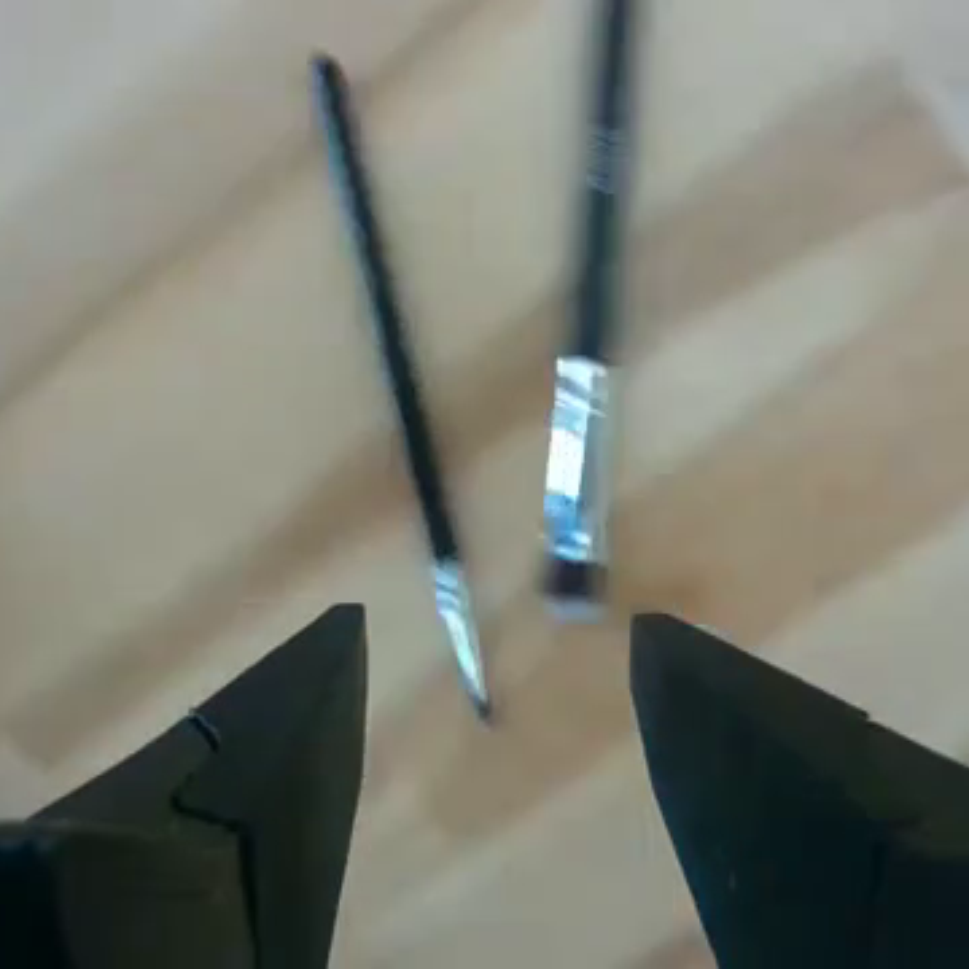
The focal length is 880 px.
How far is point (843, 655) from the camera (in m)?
0.186
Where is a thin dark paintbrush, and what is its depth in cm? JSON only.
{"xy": [327, 76], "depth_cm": 17.4}
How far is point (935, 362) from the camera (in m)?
0.176
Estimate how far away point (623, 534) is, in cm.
18.5
